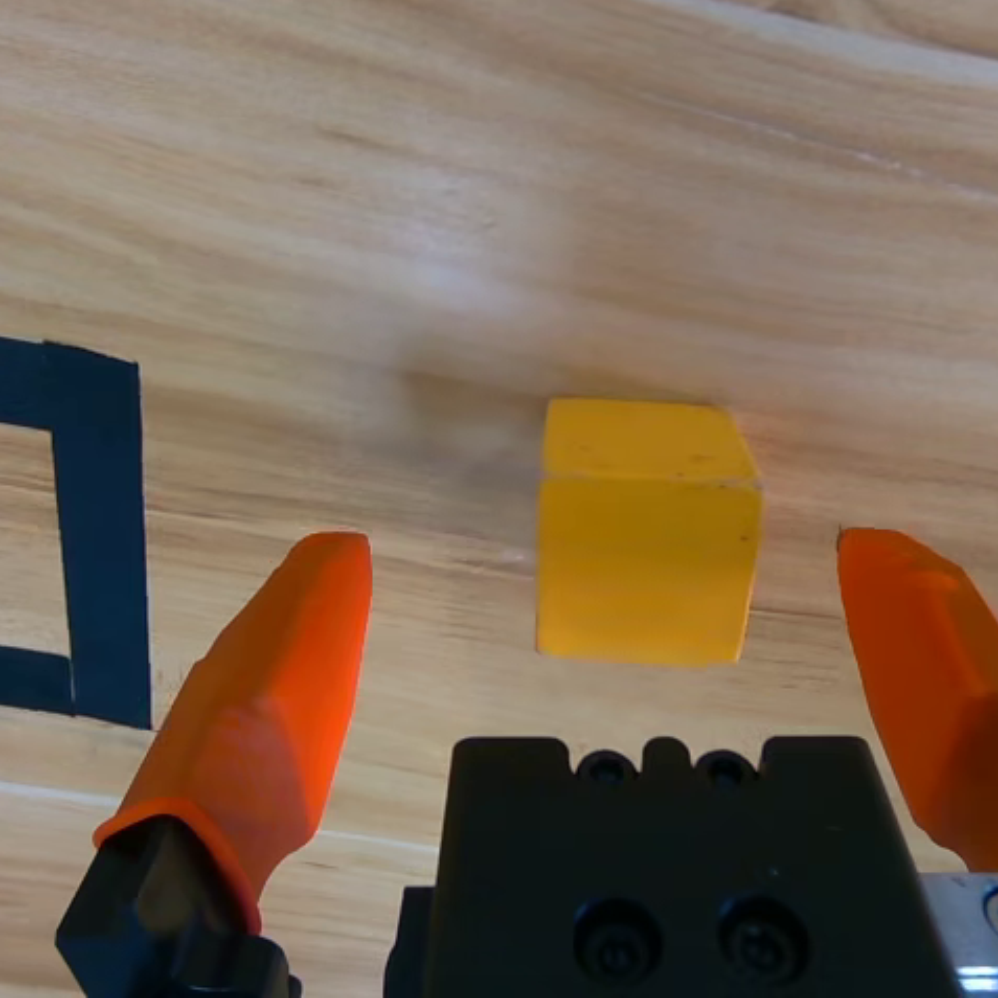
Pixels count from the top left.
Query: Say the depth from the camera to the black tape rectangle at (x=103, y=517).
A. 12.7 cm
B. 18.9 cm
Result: B
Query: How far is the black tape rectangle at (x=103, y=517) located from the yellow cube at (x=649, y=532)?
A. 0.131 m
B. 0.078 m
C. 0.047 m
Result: A
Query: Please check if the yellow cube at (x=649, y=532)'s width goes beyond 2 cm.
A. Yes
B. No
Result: A
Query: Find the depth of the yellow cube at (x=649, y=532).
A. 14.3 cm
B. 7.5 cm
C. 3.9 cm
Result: A
